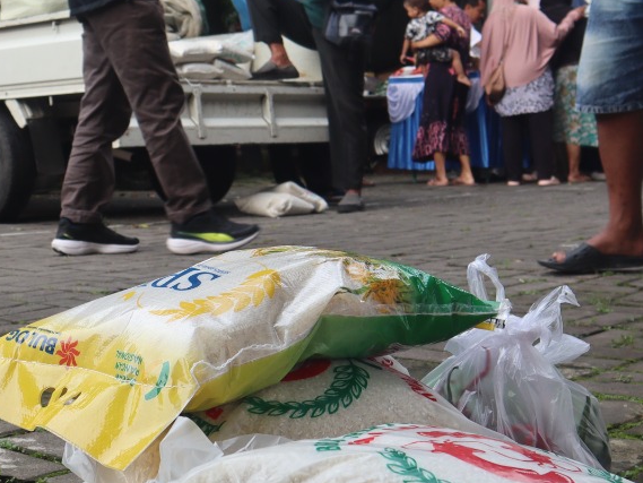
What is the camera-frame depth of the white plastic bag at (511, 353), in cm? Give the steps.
Edges: (423, 378), (609, 451)
True size across the line of sight ≈ 30.2 cm
Size in pixels = √((609 - 423)² + (451 - 378)²) = 200 px
Focal length ≈ 1370 px
Depth = focal length × true size / size in pixels = 1370 × 30.2 / 200 = 206.9 cm
